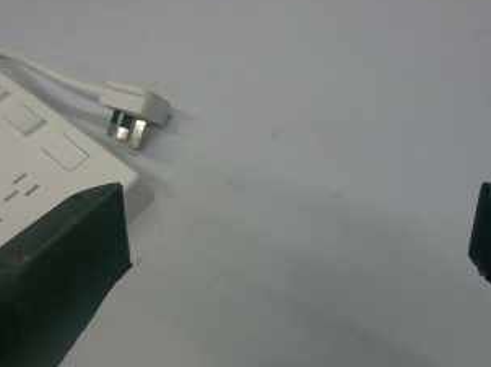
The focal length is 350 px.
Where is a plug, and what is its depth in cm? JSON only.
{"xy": [139, 106], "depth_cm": 21.2}
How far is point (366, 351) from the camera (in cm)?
16.1
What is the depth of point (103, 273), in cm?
8.0
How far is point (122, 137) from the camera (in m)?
0.23
